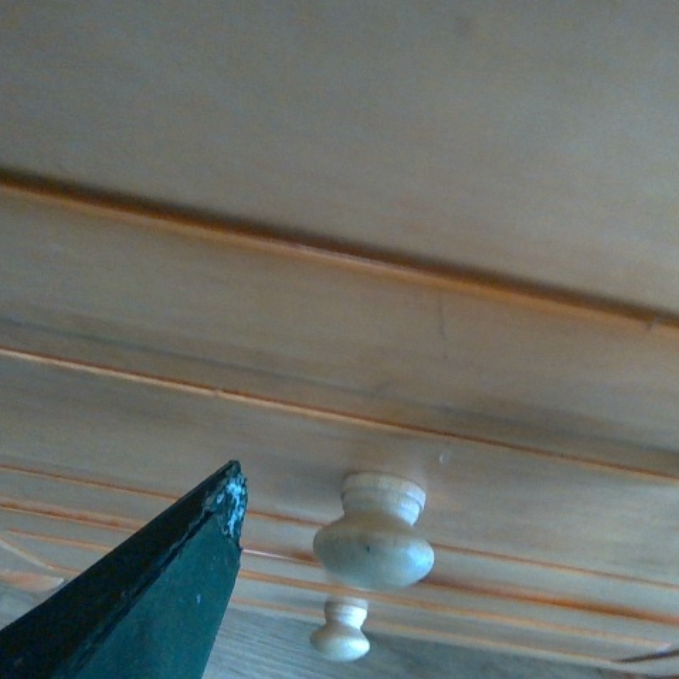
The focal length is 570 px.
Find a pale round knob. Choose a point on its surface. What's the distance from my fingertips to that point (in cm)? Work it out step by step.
Where the fingertips would meet: at (466, 472), depth ≈ 10.0 cm
Pale round knob: at (373, 530), depth ≈ 10.6 cm
Forward = object depth - fingertip depth = 10.6 - 10.0 = 0.6 cm
Right of the fingertips ≈ -1.7 cm
Down from the fingertips ≈ 1.2 cm
Distance = sqrt(forward^2 + right^2 + down^2) = sqrt(0.6^2 + (-1.7)^2 + 1.2^2) = 2.2 cm
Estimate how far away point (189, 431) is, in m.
0.105
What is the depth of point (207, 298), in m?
0.069
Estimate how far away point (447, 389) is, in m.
0.080
